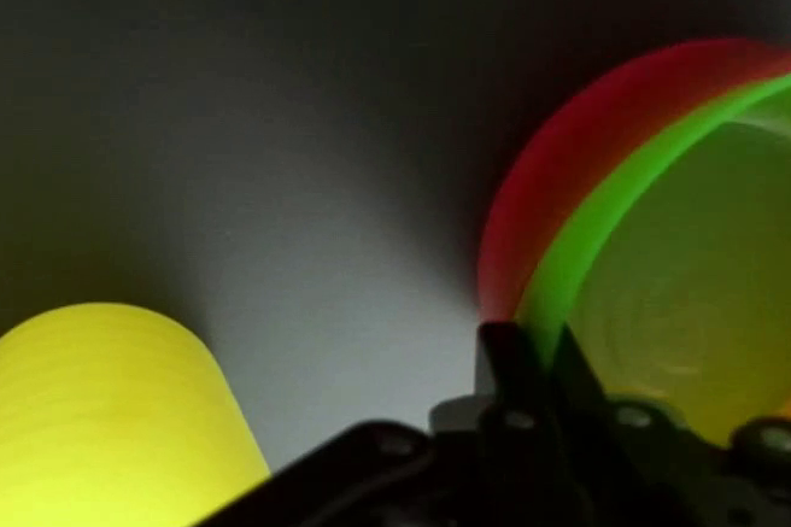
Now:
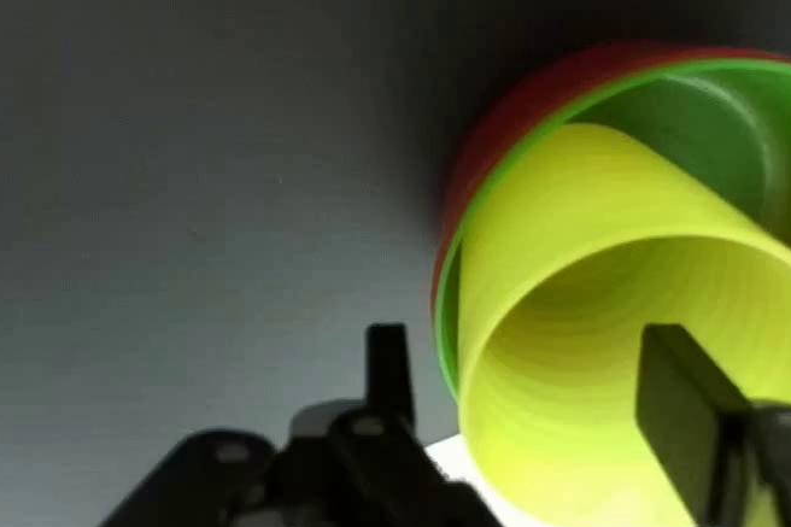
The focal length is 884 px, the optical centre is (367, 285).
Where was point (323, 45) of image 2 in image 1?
[250, 59]
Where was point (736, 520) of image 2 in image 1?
on the gripper
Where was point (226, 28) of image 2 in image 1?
[119, 62]
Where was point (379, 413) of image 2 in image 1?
on the gripper
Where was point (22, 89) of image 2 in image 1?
out of view
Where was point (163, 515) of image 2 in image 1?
on the gripper
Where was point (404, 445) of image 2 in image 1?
on the gripper
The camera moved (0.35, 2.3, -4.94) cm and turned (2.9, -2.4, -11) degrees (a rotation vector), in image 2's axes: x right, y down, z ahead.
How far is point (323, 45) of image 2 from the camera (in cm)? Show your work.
Match in image 1: (250, 59)
Lens distortion: small
With the camera's turn undone = (250, 59) rotated by (-2.9, 2.4, 11) degrees = (329, 92)
Parallax in y = 92 - 45 = 47 px
Pixels from centre = 92 - 285 = -193 px
Depth = (focal length * move down - pixels from centre * move ahead) / parallax = (884 * 2.3 - (-193) * (-4.94)) / 47 = (2033.2 - 953.42) / 47 = 1079.78 / 47 = 23.0 cm
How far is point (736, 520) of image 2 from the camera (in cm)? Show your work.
Match in image 1: it moves with the camera, so can't triangulate
Depth by eye ~ 13.0 cm
